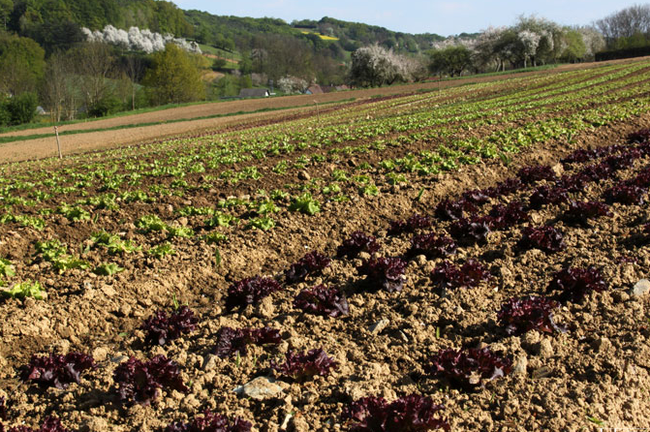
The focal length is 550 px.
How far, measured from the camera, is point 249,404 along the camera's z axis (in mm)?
4440

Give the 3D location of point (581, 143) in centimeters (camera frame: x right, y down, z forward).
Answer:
(722, -203, 1540)

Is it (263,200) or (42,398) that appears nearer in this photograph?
(42,398)

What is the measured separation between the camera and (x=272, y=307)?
6.37 m

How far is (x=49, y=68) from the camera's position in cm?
7715

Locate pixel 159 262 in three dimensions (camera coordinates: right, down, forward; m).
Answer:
(-2.36, 0.66, 7.92)

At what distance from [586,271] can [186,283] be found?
5.03 metres

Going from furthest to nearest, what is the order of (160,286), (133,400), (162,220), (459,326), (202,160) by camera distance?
(202,160) → (162,220) → (160,286) → (459,326) → (133,400)

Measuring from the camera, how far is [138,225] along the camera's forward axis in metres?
9.74

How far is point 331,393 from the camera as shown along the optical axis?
4.54 meters

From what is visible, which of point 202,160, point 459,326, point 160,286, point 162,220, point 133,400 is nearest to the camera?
point 133,400

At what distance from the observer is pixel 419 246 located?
7.47 metres

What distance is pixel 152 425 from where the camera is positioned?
4.29 m

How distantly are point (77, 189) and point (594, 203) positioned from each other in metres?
11.5

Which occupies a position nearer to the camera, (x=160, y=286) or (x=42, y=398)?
(x=42, y=398)

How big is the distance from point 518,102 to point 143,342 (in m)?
28.9

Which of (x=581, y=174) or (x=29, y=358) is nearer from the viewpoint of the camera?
(x=29, y=358)

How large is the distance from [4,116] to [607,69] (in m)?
64.5

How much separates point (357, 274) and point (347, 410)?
3.11 m

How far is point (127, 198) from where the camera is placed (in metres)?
11.8

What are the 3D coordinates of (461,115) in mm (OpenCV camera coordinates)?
(6121, -4490, 24641)

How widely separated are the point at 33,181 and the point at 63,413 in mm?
13132

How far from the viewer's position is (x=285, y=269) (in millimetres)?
7981
